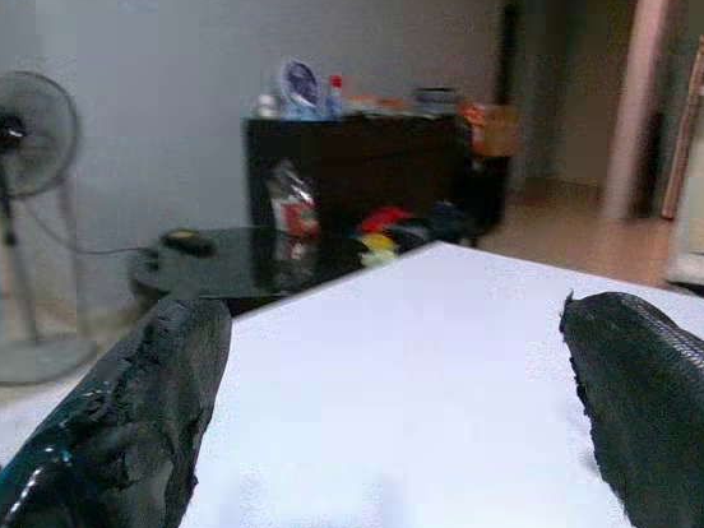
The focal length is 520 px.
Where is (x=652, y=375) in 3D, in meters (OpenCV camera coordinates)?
(0.042, 0.016, 0.071)

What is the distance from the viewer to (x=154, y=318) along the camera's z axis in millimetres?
79

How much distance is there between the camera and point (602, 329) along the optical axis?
0.273 feet

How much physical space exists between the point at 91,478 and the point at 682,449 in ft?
0.239

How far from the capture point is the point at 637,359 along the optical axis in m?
0.075

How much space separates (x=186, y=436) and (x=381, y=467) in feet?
0.975

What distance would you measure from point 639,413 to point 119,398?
0.234ft

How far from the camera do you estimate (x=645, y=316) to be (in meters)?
0.077

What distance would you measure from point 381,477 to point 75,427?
308 millimetres

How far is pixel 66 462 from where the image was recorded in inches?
2.29

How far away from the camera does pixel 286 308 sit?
61.9 cm

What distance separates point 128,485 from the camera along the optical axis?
0.064 metres

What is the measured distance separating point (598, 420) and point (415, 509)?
0.837ft

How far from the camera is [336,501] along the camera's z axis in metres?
0.319

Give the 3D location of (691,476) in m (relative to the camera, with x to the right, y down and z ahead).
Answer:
(0.042, 0.027, 0.063)

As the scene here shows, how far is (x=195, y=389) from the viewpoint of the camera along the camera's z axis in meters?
0.079

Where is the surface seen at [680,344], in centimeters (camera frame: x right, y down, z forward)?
(4.6, 1.1, 7.1)

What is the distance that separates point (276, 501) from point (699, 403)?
302 millimetres
